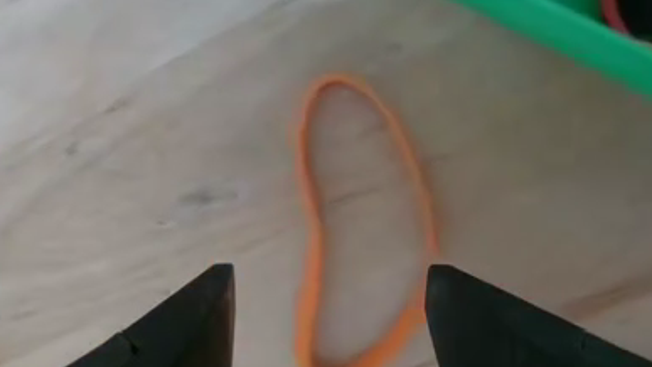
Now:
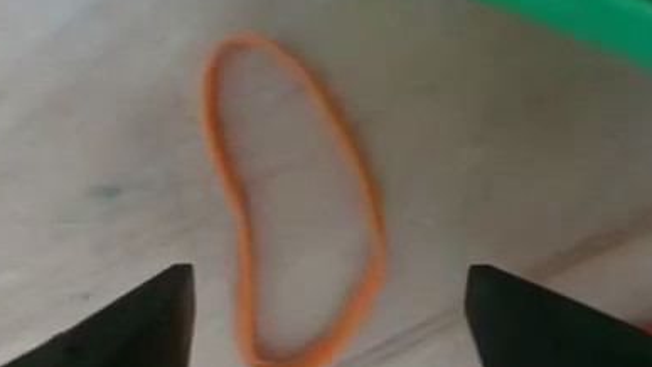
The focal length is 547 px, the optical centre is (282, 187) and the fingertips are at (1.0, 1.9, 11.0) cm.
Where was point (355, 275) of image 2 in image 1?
[408, 295]
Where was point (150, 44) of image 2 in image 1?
[259, 76]
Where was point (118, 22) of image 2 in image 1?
[235, 56]
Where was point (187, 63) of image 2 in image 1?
[288, 96]
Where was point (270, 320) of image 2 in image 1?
[328, 330]
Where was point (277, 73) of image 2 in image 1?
[365, 110]
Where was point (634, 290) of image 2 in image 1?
out of view
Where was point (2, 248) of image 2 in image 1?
[97, 239]
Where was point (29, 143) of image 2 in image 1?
[138, 149]
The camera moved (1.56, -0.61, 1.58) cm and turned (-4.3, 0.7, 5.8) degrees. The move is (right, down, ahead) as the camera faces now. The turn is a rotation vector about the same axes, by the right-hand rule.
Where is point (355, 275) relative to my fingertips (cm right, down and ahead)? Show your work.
In image 1: (408, 295)
Lens distortion: small
With the camera's turn undone = (408, 295) rotated by (4.3, -0.7, -5.8) degrees = (408, 240)
Shift in x = 408 − 355 = 53 px
Pixels from centre = 408 − 282 = 126 px
Depth = (focal length × move right − pixels from centre × move ahead) / shift = (547 × 1.56 − 126 × 1.58) / 53 = (853.32 − 199.08) / 53 = 654.24 / 53 = 12.3 cm
Right of the camera = (x − centre x) × depth / focal length = (355 − 282) × 12.3 / 547 = 1.6 cm
Down from the camera = (y − centre y) × depth / focal length = (275 − 187) × 12.3 / 547 = 2.0 cm
From the fingertips = (right, down, depth) − fingertips = (1.6, 2.0, 12.3) − (1.0, 1.9, 11.0) = (0.6, 0.1, 1.3) cm
Between the fingers? maybe
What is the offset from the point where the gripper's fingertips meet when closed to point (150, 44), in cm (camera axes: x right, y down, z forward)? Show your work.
In image 1: (259, 76)
Lens distortion: small
With the camera's turn undone = (259, 76) rotated by (4.3, -0.7, -5.8) degrees = (238, 36)
Shift in x = 238 − 150 = 88 px
Pixels from centre = 238 − 282 = -44 px
Depth = (focal length × move right − pixels from centre × move ahead) / shift = (547 × 1.56 − (-44) × 1.58) / 88 = (853.32 − (-69.52)) / 88 = 922.84 / 88 = 10.5 cm
Right of the camera = (x − centre x) × depth / focal length = (150 − 282) × 10.5 / 547 = -2.5 cm
Down from the camera = (y − centre y) × depth / focal length = (44 − 187) × 10.5 / 547 = -2.7 cm
From the fingertips = (right, down, depth) − fingertips = (-2.5, -2.7, 10.5) − (1.0, 1.9, 11.0) = (-3.5, -4.6, -0.5) cm
Between the fingers? no
